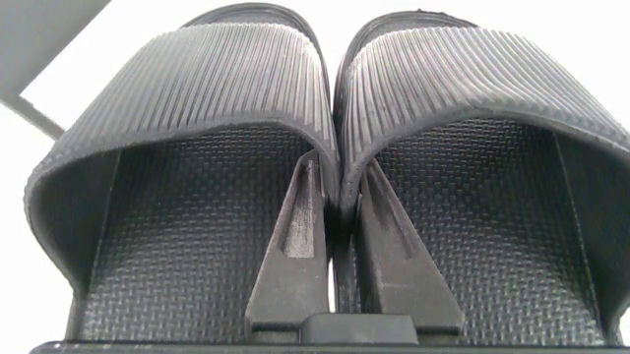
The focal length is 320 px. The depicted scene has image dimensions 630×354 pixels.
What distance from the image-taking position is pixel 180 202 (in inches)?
4.69

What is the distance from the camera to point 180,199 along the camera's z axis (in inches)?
4.72
